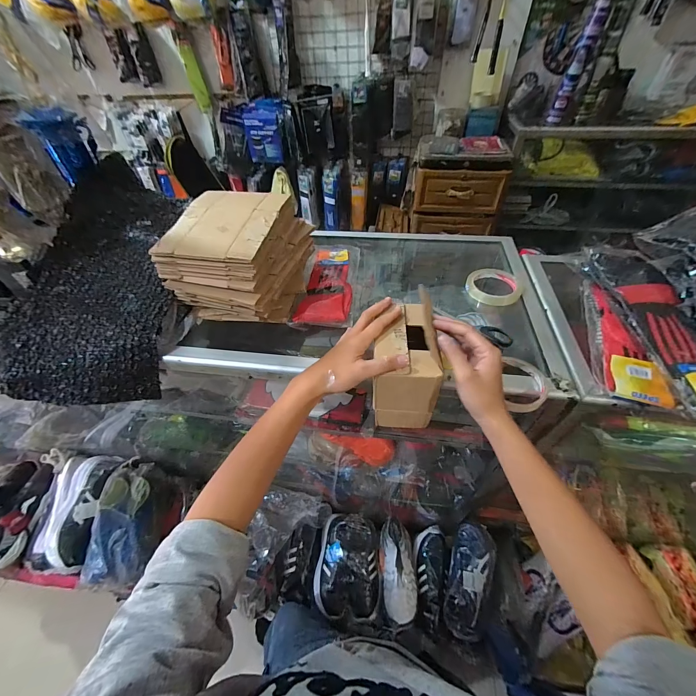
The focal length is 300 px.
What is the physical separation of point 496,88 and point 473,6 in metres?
0.31

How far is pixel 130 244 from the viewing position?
0.59m

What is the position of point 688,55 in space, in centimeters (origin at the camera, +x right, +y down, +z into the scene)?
(151.0, -129.7, 133.7)

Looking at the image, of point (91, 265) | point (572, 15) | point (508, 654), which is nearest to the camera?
point (91, 265)

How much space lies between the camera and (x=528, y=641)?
85.2 centimetres

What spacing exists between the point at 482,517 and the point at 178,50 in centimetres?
246.7

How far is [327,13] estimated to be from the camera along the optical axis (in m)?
1.40

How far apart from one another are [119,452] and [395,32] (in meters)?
2.00

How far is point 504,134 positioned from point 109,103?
7.395 ft

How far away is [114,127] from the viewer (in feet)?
6.01

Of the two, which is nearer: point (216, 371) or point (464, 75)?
point (216, 371)

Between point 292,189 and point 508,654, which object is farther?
point 292,189

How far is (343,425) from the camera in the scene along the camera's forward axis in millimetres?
594

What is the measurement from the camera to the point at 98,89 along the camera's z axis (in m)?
1.71

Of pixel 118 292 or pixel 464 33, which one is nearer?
pixel 118 292

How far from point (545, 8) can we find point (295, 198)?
4.633 ft

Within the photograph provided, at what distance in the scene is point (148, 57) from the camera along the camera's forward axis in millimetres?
1598

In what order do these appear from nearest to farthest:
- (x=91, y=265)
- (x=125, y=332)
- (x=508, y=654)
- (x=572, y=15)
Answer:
(x=125, y=332), (x=91, y=265), (x=508, y=654), (x=572, y=15)

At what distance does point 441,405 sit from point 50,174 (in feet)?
2.65

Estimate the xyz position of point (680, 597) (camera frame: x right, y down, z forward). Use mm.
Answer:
(952, 713, 863)

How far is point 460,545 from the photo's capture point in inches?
34.77

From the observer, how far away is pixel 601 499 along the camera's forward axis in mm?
1038

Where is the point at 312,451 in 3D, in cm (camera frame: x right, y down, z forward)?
(-9.1, 26.3, 76.7)
